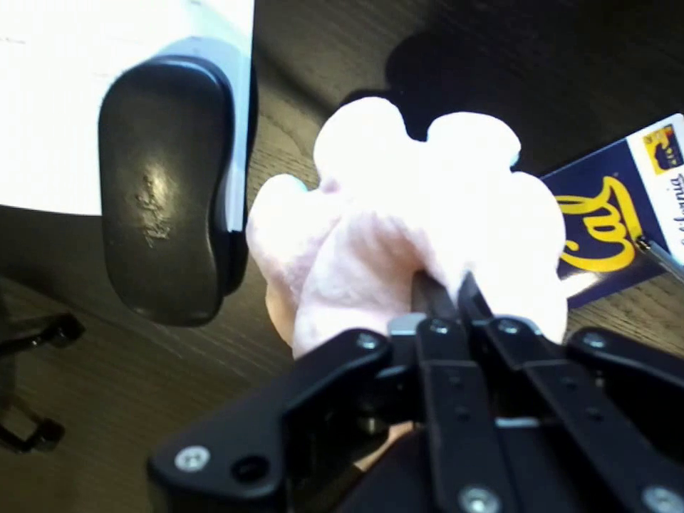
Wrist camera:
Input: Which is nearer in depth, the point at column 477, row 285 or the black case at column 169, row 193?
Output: The point at column 477, row 285 is closer to the camera.
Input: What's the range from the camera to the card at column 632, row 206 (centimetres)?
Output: Depth: 31.2 centimetres.
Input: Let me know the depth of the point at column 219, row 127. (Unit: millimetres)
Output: Depth: 296 millimetres.
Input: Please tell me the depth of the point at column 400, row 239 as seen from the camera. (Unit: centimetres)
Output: It's about 16.3 centimetres away.
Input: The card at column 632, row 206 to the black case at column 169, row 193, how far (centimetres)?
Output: Estimated: 27.6 centimetres.
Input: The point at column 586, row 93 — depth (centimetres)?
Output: I'd say 29.5 centimetres.
